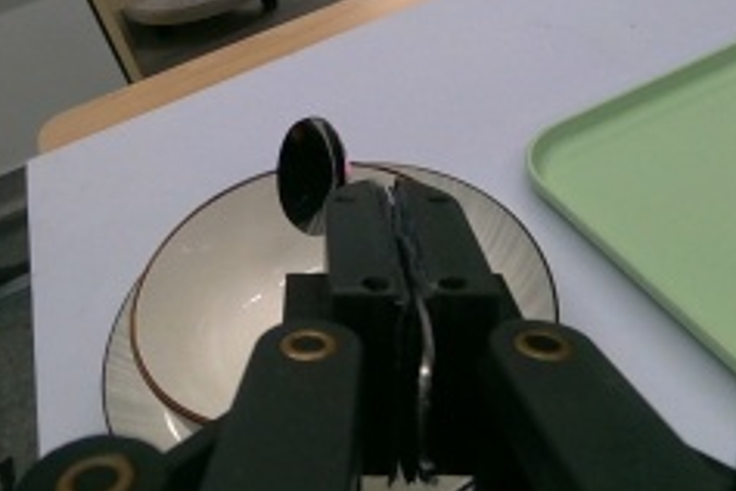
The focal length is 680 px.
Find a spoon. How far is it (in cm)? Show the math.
Location: (312, 172)
Edges: (312, 119), (312, 231)
Apparent size = 231 - 119 = 112 px
Real size ≈ 3.4 cm
Depth = focal length · real size / apparent size = 680 · 3.4 / 112 = 20.6 cm
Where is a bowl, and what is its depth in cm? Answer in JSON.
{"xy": [206, 309], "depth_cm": 25.2}
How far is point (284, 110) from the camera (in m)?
0.434
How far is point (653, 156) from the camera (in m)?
0.326
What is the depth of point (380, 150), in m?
0.380
